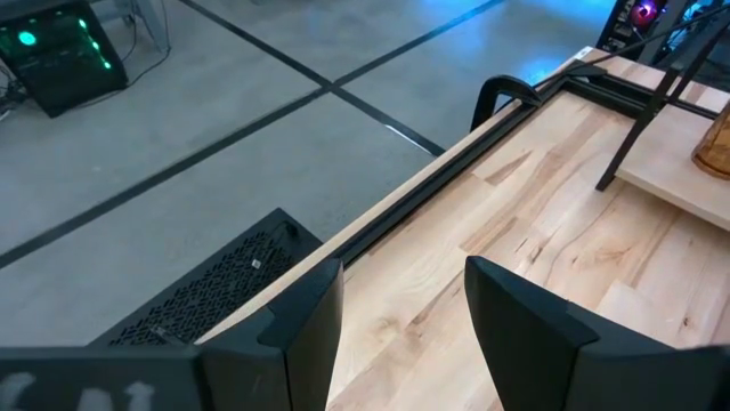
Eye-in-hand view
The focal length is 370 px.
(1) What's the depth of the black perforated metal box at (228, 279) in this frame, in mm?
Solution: 736
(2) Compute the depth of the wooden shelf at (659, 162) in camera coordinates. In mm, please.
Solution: 480
